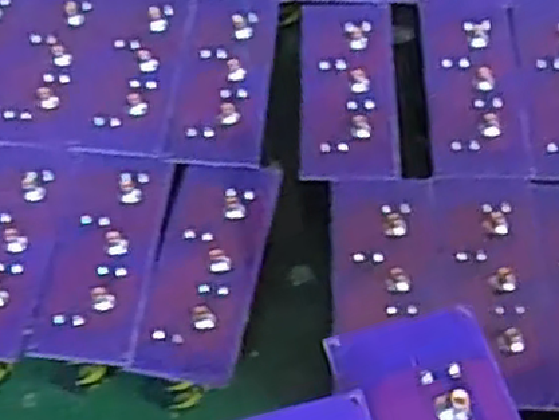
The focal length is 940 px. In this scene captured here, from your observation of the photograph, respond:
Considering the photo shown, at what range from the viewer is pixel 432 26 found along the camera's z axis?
1.990 ft

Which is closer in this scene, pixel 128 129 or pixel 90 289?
pixel 90 289

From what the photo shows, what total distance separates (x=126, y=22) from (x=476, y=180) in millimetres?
243

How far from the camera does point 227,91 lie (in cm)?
57.0

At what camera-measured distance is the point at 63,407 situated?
1.646 ft

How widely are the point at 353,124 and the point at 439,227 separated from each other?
8.3 cm

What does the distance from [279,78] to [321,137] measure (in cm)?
6.0

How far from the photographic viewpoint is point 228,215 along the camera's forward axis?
51.6 cm

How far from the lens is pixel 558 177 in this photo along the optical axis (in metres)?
0.533

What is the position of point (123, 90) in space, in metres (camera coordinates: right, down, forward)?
(-0.095, -0.072, 0.570)

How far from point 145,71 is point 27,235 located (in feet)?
0.441

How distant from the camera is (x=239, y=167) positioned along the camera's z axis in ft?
1.763

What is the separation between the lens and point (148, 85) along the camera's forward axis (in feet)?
1.876

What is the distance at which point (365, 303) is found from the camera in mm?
484

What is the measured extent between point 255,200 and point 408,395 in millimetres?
232

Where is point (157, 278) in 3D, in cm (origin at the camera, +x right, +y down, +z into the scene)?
(-6.4, 3.6, 48.9)

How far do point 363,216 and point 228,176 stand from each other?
8.0 centimetres

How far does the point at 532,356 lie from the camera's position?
46.9cm

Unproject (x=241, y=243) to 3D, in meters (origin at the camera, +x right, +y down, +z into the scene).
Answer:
(-0.020, 0.018, 0.506)

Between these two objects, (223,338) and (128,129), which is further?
(128,129)

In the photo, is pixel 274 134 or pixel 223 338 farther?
pixel 274 134
